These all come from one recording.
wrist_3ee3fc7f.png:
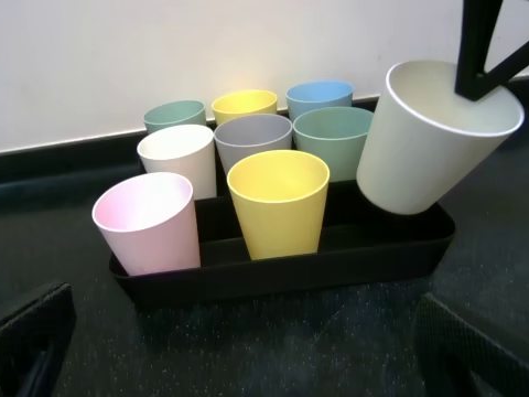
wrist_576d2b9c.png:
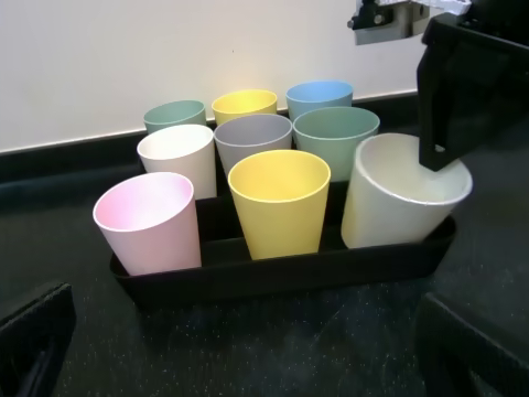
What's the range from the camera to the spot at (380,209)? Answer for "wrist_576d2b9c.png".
10.8in
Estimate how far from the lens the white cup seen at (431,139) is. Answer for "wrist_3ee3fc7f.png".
9.1in
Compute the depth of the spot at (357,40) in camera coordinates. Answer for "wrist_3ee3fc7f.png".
20.2in
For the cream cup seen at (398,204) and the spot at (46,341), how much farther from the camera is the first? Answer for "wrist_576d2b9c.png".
7.2in
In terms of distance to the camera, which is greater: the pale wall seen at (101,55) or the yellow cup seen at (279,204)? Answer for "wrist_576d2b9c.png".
the pale wall
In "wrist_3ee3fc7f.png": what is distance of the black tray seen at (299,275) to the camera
11.4in
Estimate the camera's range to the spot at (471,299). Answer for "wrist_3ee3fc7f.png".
11.4in
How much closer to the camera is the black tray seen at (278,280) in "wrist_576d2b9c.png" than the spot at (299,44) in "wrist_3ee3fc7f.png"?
8.5in
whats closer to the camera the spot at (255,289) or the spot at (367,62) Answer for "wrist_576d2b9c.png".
the spot at (255,289)
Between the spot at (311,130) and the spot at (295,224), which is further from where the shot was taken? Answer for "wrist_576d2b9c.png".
the spot at (311,130)
